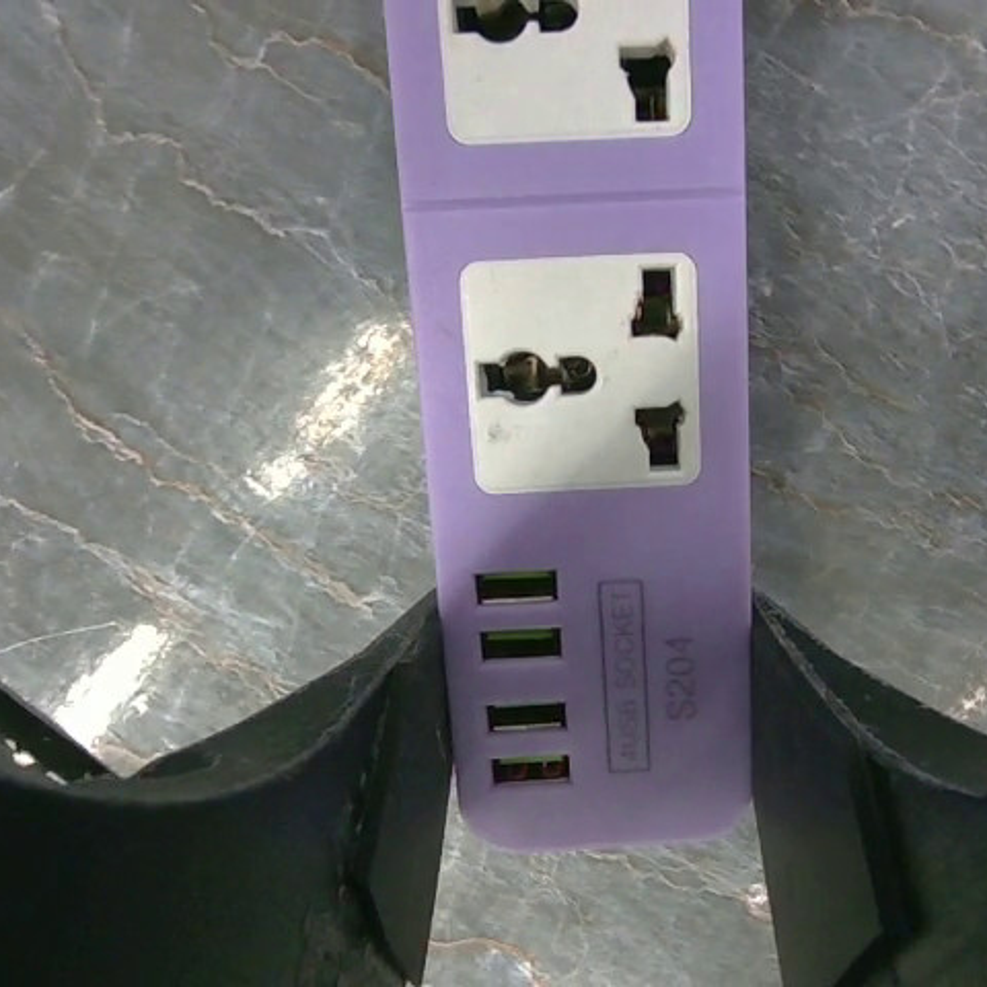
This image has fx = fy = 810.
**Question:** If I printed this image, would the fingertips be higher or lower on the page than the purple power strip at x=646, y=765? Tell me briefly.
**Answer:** In the image, the fingertips appear higher than the purple power strip at x=646, y=765.

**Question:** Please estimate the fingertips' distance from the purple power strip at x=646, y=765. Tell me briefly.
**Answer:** Roughly 0.031 m.

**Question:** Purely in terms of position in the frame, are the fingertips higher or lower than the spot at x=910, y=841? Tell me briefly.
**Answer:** The fingertips are higher in the frame.

